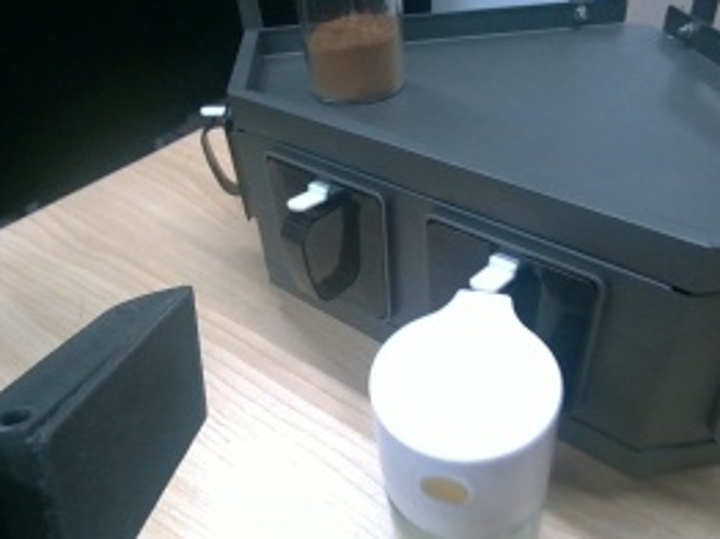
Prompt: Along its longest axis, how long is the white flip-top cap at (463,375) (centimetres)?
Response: Based on the photo, the length of the white flip-top cap at (463,375) is estimated at 8.3 centimetres.

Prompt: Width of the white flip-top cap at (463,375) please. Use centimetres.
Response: The width of the white flip-top cap at (463,375) is 5.7 centimetres.

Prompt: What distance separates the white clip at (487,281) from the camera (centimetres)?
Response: Seen from the camera, the white clip at (487,281) lies at a depth of 25.1 centimetres.

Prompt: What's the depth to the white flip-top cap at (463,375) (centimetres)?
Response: Measured from the camera, the white flip-top cap at (463,375) is 19.9 centimetres away.

